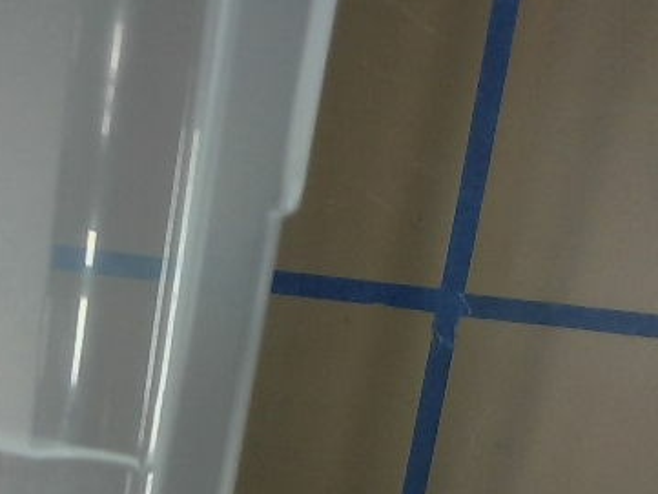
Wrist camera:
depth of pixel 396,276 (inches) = 13
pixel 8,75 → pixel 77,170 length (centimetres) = 4
